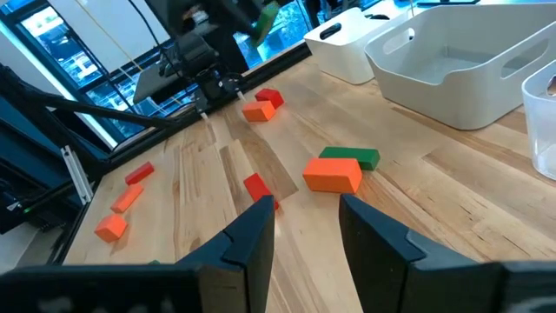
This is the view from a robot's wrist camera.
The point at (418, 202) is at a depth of 0.28 m.
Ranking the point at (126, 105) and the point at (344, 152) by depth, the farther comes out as the point at (126, 105).
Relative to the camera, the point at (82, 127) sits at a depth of 3.38 m.
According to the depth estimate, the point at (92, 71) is 3.25 m from the camera.
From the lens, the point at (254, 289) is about 0.07 m away.
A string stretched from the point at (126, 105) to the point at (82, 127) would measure 0.56 m.
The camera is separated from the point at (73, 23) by 2.95 m.
